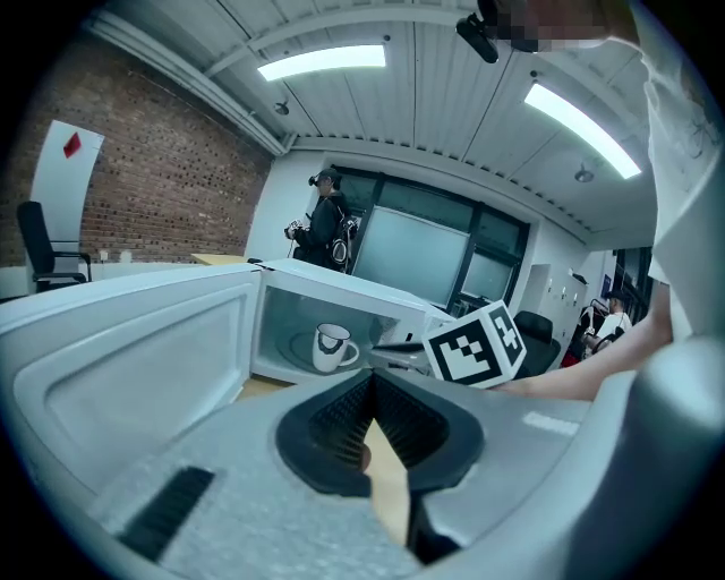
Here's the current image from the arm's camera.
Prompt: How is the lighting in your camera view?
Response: Bright, with a cool tint

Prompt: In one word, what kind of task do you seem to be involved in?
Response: Manipulation

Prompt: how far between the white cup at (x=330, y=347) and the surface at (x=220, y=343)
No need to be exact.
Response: 0.2 meters

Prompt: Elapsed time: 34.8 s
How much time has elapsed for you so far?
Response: 34.8 seconds

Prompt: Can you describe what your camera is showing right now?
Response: A fisheye view past a gripper shows an open white microwave with a mug inside, in a room with a brick wall, ceiling lights and a few people.

